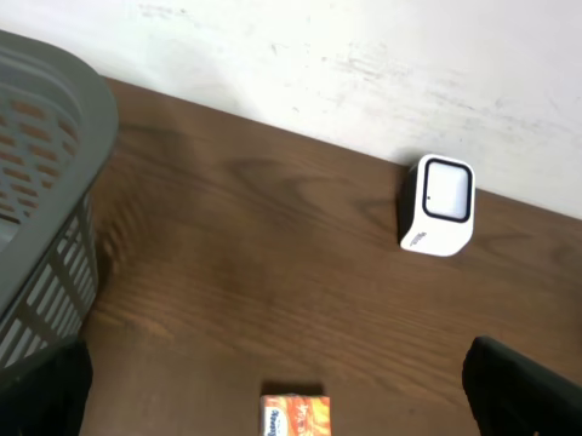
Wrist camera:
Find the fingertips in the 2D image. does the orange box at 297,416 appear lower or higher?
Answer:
lower
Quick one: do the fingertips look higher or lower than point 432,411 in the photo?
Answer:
higher
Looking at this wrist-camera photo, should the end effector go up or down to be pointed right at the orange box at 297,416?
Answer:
down
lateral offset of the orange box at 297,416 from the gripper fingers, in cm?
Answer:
right: 2.4 cm
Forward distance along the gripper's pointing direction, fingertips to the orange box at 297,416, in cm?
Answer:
20.2 cm
